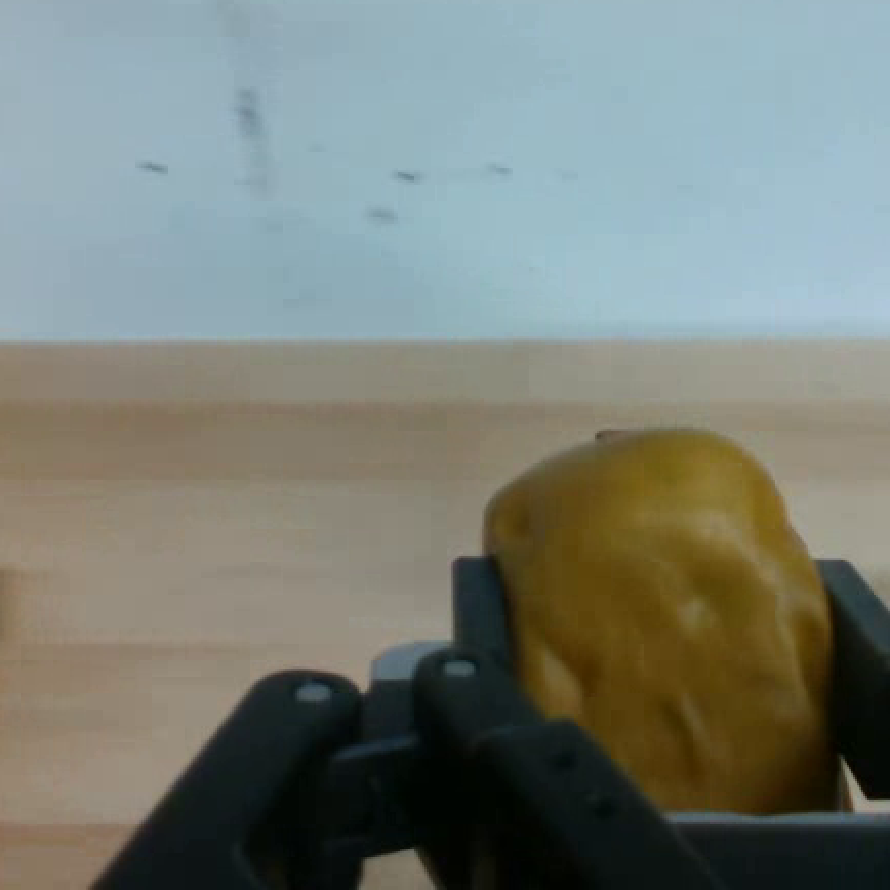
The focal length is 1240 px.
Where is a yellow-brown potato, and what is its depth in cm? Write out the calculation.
Position in the image: (671, 614)
Edge pixels: (516, 636), (829, 613)
Span in pixels = √((829 − 516)² + (636 − 613)²) = 314 px
Physical span ≈ 4.0 cm
Distance = focal length × physical span ÷ span in pixels = 1240 × 4.0 ÷ 314 = 15.8 cm
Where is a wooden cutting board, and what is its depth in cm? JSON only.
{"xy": [204, 523], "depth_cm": 37.0}
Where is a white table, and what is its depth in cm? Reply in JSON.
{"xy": [448, 111], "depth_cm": 41.3}
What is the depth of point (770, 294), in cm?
38.7
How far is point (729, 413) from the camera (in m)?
0.372
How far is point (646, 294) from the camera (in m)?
0.390
